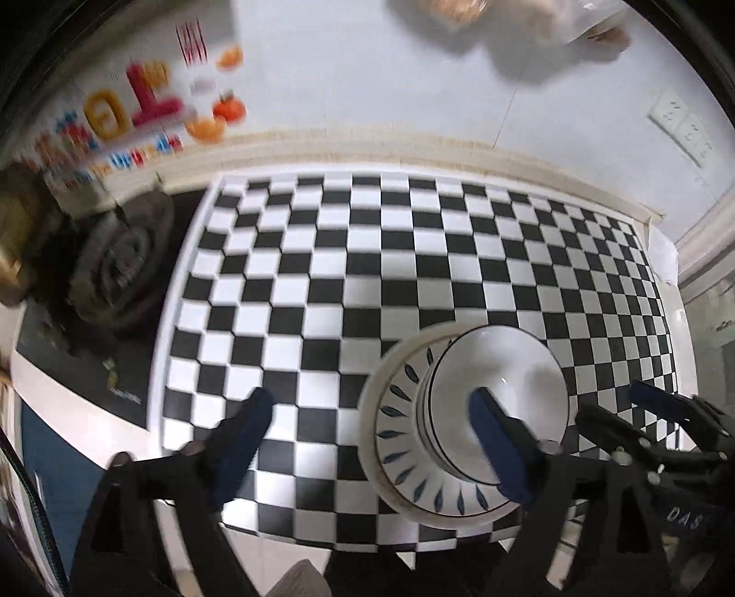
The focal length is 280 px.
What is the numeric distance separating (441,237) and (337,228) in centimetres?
13.9

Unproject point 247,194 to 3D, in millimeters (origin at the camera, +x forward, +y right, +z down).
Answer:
(387, -193, -185)

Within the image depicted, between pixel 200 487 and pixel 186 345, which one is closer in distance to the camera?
pixel 200 487

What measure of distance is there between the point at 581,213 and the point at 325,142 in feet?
1.587

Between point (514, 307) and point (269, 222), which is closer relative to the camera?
point (514, 307)

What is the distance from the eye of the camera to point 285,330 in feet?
1.004

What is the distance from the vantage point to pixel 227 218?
366 millimetres

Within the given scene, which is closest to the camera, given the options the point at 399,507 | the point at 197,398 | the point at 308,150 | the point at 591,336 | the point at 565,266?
the point at 399,507

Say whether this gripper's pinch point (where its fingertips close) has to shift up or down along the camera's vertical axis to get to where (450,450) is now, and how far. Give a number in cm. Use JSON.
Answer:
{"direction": "down", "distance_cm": 4.8}

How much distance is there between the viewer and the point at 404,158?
16.33 inches

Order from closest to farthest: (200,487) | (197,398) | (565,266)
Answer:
(200,487)
(197,398)
(565,266)

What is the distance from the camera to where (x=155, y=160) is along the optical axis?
38.3 centimetres

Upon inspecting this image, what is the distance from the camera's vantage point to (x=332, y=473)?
0.249 metres

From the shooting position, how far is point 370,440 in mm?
225

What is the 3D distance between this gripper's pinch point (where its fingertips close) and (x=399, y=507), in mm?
154

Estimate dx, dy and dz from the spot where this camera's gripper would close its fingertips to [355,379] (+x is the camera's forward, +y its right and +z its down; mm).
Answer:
(157, -14, 36)

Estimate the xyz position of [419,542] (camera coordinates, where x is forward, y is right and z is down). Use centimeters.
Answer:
(21.8, 5.2, 24.3)

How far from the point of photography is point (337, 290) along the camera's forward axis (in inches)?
12.83

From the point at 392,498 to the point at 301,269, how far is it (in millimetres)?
271

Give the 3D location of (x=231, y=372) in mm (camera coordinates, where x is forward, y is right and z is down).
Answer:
(285, -156, 69)

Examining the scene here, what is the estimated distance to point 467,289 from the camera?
0.330 metres

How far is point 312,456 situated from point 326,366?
0.318 feet

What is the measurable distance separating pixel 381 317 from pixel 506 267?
187 mm

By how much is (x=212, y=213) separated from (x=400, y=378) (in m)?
0.361

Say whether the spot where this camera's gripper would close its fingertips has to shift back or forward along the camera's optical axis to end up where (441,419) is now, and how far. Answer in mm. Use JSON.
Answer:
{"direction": "forward", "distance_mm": 26}

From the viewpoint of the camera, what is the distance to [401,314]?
1.038ft
